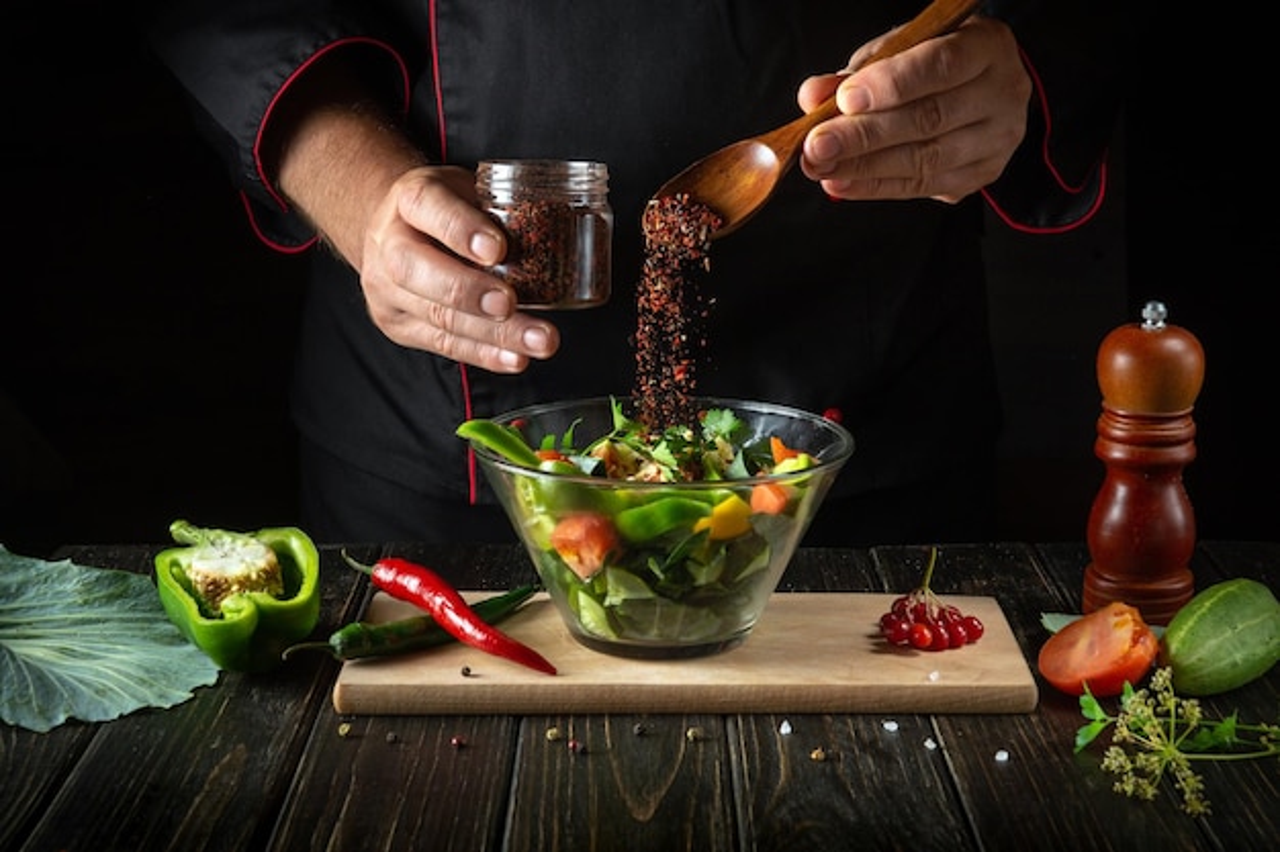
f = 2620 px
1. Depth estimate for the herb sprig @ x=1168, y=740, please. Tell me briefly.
Close to 1.21 m.
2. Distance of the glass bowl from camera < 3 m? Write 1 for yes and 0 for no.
1
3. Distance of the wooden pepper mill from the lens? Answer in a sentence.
Its depth is about 1.34 m.
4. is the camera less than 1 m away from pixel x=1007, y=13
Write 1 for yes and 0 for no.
0
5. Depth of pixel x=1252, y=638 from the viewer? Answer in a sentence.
I'd say 1.28 m.
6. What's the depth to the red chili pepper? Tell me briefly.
About 1.32 m.
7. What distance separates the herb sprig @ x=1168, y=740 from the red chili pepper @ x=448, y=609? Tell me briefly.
Close to 0.36 m.
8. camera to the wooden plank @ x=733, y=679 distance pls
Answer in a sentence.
The depth is 1.27 m.
